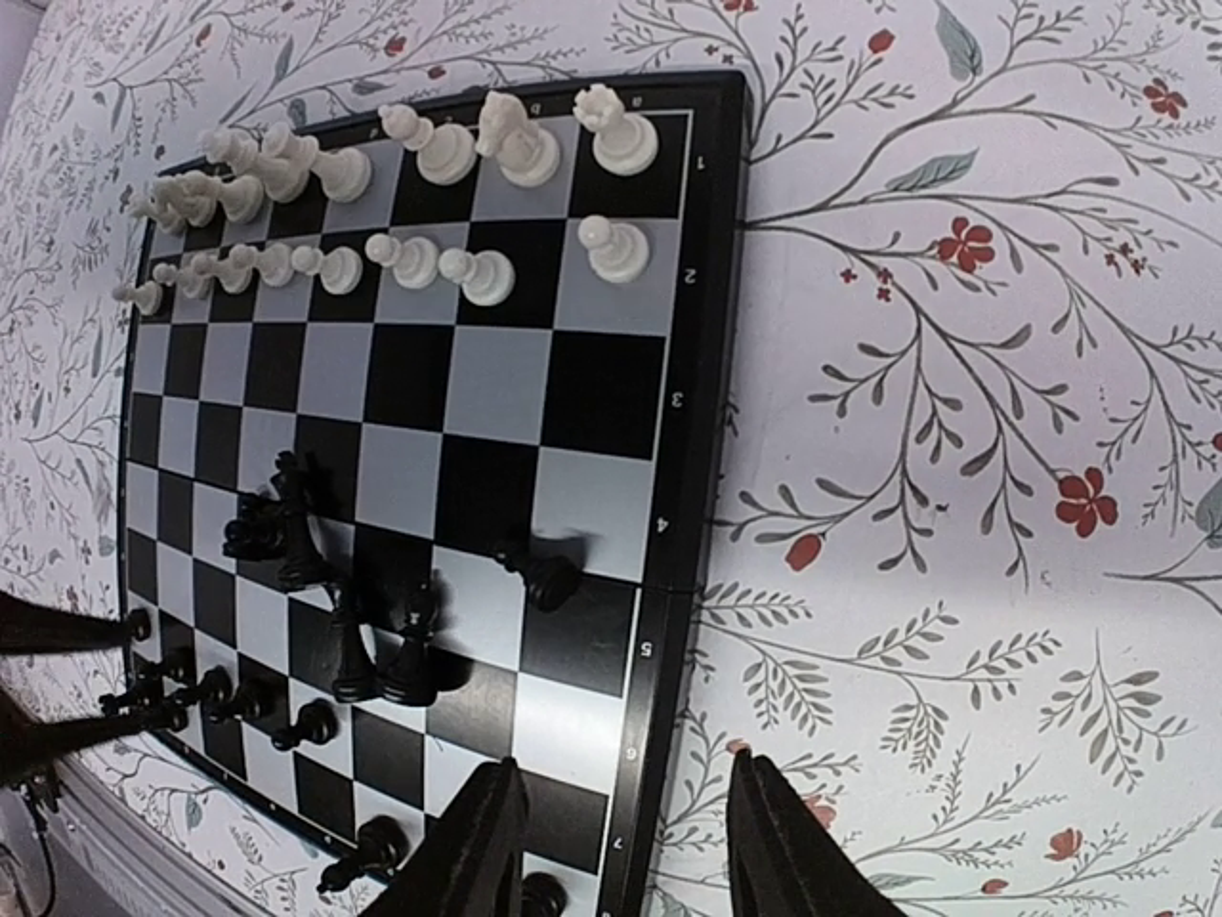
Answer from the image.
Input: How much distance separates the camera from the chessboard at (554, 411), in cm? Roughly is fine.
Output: 17 centimeters.
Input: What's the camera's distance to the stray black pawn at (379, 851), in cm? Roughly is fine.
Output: 19 centimeters.
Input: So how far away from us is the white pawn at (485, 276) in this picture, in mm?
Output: 170 millimeters.
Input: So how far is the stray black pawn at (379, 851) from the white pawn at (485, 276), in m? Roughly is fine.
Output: 0.19 meters.
